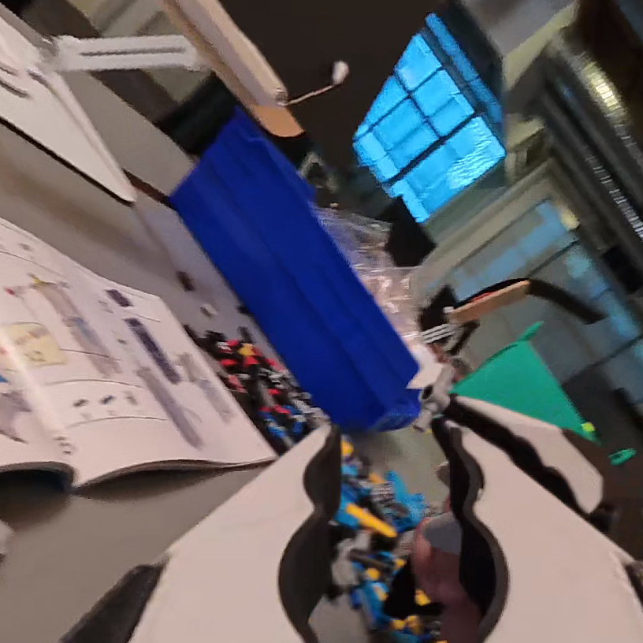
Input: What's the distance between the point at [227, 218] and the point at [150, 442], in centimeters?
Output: 38.2 centimeters
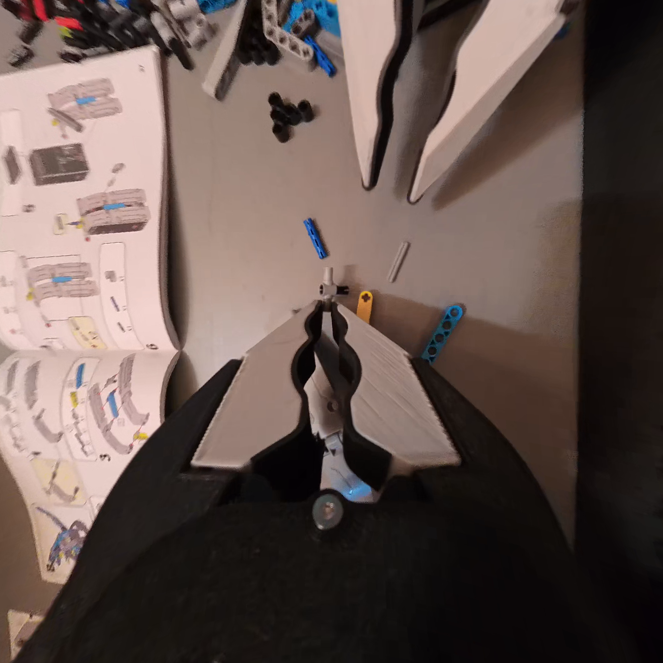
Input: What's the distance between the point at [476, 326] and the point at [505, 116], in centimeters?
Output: 11.1 centimeters
